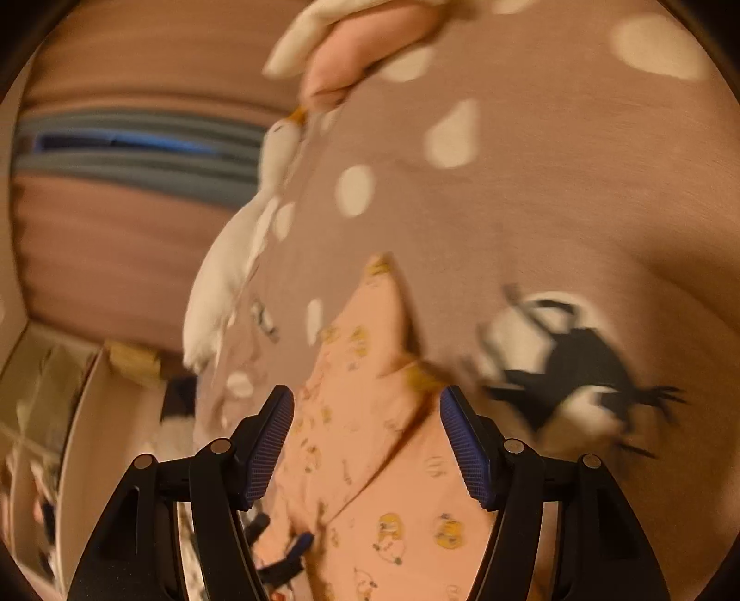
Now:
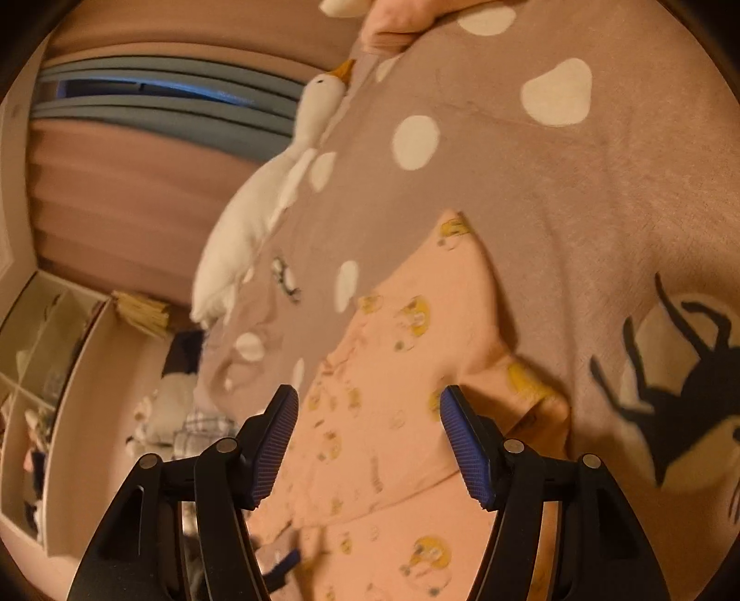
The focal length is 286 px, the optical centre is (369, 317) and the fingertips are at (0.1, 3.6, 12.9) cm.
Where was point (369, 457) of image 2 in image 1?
[340, 460]
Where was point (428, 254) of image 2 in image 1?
[363, 291]
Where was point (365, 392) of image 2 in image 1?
[333, 408]
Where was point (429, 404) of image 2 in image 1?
[372, 409]
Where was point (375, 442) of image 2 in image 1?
[343, 447]
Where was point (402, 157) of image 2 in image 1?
[345, 206]
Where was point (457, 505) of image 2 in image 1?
[401, 483]
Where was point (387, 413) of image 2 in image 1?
[348, 422]
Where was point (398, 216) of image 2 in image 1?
[345, 259]
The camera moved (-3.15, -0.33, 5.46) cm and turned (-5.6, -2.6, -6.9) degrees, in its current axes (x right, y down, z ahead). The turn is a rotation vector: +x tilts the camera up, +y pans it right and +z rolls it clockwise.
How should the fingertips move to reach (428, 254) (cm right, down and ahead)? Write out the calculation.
Match in image 1: (363, 291)
Lens distortion: small
Without the rotation = (363, 291) rotated by (5.6, 2.6, 6.9) degrees = (381, 263)
Parallax in x = 381 - 428 = -47 px
Pixels from centre = 381 - 369 = 12 px
Depth = (focal length * move right - pixels from centre * move ahead) / parallax = (286 * (-3.15) - 12 * 5.46) / (-47) = (-900.9 - 65.52) / (-47) = -966.42 / (-47) = 20.6 cm
Right of the camera: about 4.4 cm
Down from the camera: about -4.7 cm
From the fingertips = (right, down, depth) - fingertips = (4.4, -4.7, 20.6) - (0.1, 3.6, 12.9) = (4.3, -8.3, 7.7) cm
Between the fingers? no
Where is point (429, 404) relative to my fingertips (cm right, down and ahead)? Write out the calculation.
Match in image 1: (372, 409)
Lens distortion: too large to triangulate
Depth: about 16.8 cm
Right of the camera: about 3.8 cm
Down from the camera: about 5.4 cm
From the fingertips = (right, down, depth) - fingertips = (3.8, 5.4, 16.8) - (0.1, 3.6, 12.9) = (3.7, 1.8, 3.9) cm
Between the fingers? no
